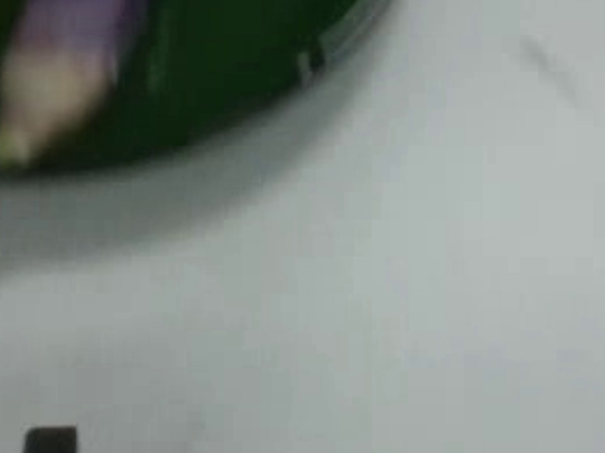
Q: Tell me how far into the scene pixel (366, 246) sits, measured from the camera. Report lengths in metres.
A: About 0.391 metres.
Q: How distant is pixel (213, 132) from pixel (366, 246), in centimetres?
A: Approximately 5.4 centimetres.
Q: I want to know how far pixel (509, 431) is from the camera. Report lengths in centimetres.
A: About 37.3 centimetres from the camera.
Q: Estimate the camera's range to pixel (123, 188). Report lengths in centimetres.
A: 39.5 centimetres.
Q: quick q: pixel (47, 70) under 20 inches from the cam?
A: yes
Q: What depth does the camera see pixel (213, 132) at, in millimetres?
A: The depth is 374 millimetres.
